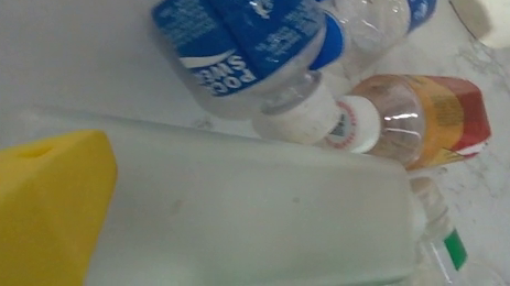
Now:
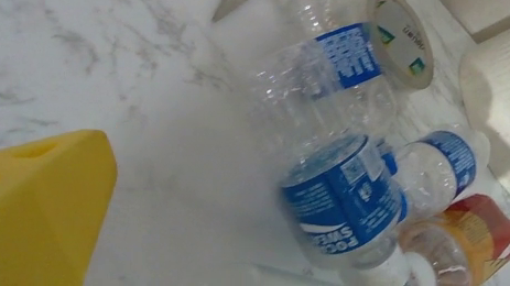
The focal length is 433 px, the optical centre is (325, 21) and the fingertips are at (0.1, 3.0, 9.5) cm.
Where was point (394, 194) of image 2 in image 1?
[312, 12]
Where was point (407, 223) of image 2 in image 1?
[352, 67]
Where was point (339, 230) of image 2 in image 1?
[227, 60]
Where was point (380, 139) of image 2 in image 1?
out of view
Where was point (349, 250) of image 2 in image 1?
[245, 87]
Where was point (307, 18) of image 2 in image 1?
out of view
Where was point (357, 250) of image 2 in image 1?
[257, 87]
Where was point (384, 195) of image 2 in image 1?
[294, 11]
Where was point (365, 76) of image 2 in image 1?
out of view
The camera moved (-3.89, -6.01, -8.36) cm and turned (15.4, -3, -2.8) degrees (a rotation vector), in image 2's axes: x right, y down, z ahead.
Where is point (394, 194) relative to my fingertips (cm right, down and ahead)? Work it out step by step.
Same point in image 1: (312, 12)
Lens distortion: small
Without the rotation = (312, 12) rotated by (-15.4, 3, 2.8) degrees = (332, 131)
Shift in y = 131 - 194 = -63 px
Pixels from centre = 131 - 21 = 110 px
Depth = (focal length * move down - pixels from centre * move ahead) / shift = (433 * (-6.01) - 110 * (-8.36)) / (-63) = (-2602.33 - (-919.6)) / (-63) = -1682.73 / (-63) = 26.7 cm
Right of the camera = (x - centre x) * depth / focal length = (394 - 325) * 26.7 / 433 = 4.3 cm
Down from the camera = (y - centre y) * depth / focal length = (194 - 21) * 26.7 / 433 = 10.7 cm
From the fingertips = (right, down, depth) - fingertips = (4.3, 10.7, 26.7) - (0.1, 3.0, 9.5) = (4.2, 7.7, 17.2) cm
Is that point where the fingertips would close? no
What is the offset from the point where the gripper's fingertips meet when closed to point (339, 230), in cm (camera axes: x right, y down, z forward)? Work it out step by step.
Same point in image 1: (227, 60)
Lens distortion: small
Without the rotation = (227, 60) rotated by (-15.4, 3, 2.8) degrees = (241, 177)
Shift in x = 241 - 339 = -98 px
Pixels from centre = 241 - 325 = -84 px
Depth = (focal length * move right - pixels from centre * move ahead) / shift = (433 * (-3.89) - (-84) * (-8.36)) / (-98) = (-1684.37 - 702.24) / (-98) = -2386.61 / (-98) = 24.4 cm
Right of the camera: about 0.8 cm
Down from the camera: about 11.9 cm
From the fingertips = (right, down, depth) - fingertips = (0.8, 11.9, 24.4) - (0.1, 3.0, 9.5) = (0.7, 8.9, 14.9) cm
Is that point where the fingertips would close? no
